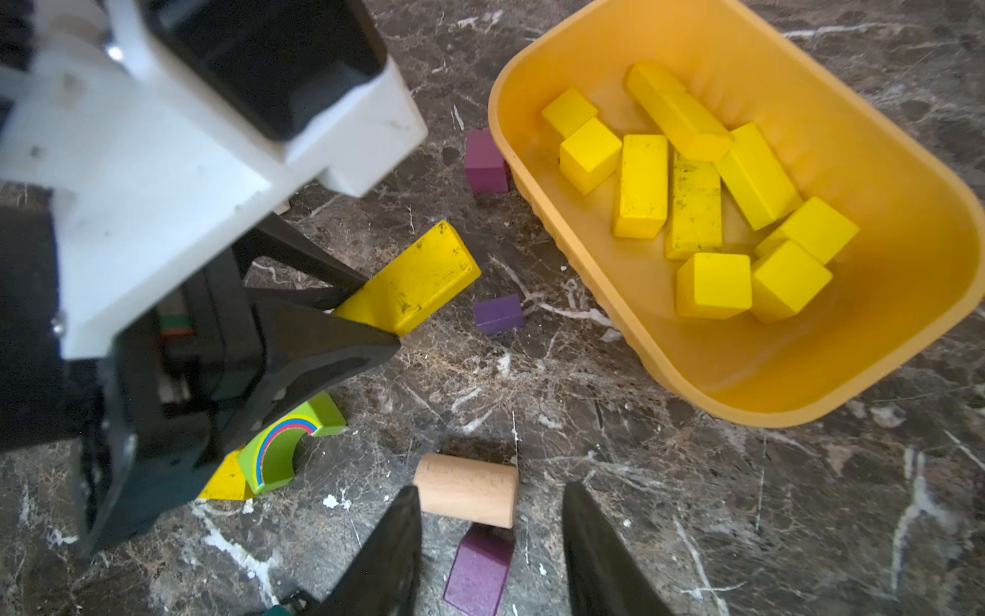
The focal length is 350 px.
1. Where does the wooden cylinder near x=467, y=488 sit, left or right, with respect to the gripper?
left
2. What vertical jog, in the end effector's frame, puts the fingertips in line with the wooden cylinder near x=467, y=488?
down by 8.8 cm
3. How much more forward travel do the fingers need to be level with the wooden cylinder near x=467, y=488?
7.0 cm
